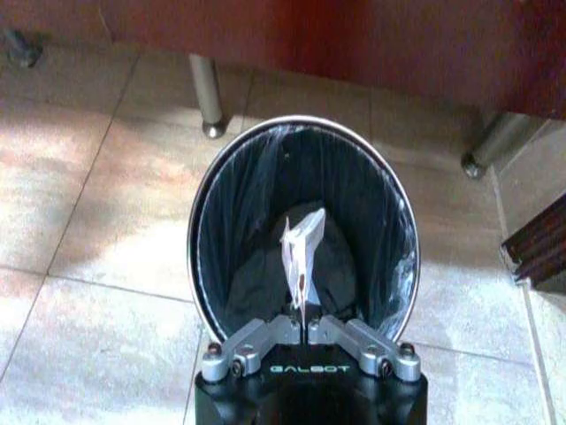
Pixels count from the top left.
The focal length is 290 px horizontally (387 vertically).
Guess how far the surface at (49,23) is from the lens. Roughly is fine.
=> 19 inches
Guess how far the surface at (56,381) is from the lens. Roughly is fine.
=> 20 inches
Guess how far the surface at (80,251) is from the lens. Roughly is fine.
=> 23 inches
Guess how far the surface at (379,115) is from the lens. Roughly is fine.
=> 29 inches
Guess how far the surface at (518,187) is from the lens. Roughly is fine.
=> 24 inches
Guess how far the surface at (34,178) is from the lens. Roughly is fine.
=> 25 inches
